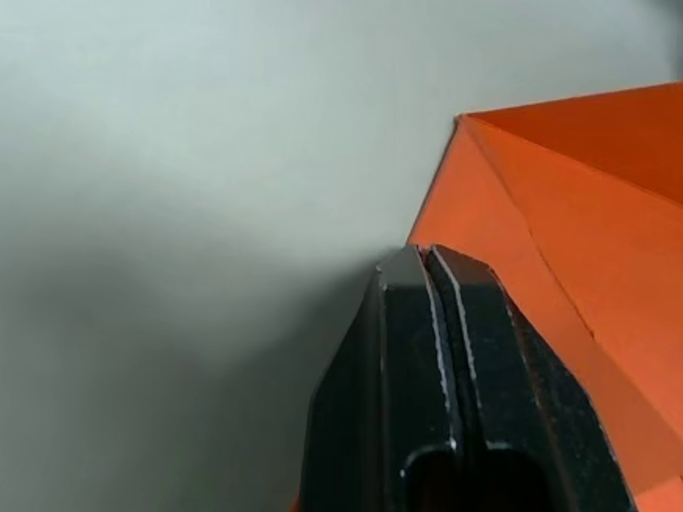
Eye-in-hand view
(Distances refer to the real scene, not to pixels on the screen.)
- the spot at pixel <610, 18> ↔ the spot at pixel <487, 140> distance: 6 cm
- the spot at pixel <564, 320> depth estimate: 10 cm
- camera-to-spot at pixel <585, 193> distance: 12 cm
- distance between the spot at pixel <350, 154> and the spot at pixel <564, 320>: 5 cm
